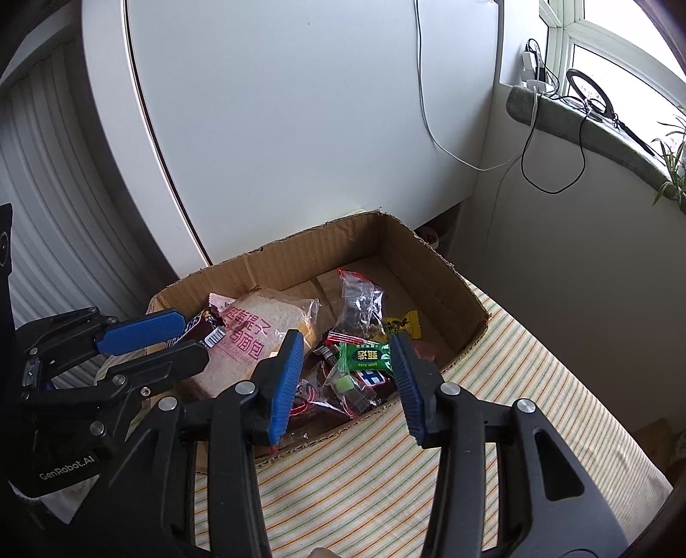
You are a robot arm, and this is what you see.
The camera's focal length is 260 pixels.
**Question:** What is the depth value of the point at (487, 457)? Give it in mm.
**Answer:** 153 mm

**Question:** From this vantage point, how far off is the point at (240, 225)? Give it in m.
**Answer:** 0.282 m

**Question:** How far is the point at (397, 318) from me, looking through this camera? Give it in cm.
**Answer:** 24.6 cm

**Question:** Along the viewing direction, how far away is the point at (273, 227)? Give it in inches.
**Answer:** 12.4 in

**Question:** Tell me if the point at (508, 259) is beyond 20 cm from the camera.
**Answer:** yes

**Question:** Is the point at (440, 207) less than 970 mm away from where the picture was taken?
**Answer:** yes

